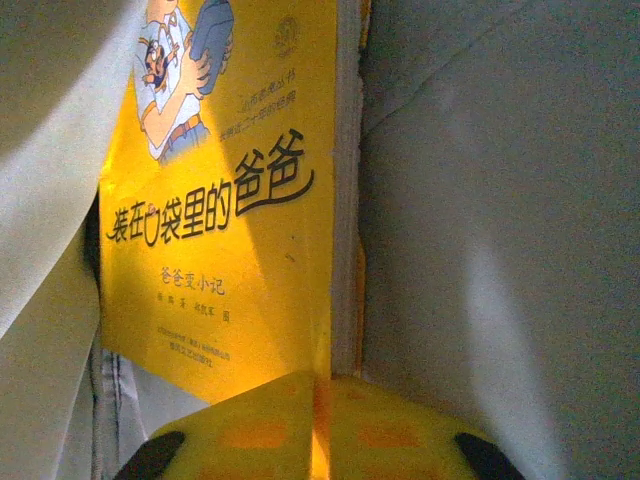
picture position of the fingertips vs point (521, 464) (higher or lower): higher
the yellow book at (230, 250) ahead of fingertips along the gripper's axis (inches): 1.4
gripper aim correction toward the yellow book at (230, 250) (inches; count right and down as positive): (-1.1, -0.8)
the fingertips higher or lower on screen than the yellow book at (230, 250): lower
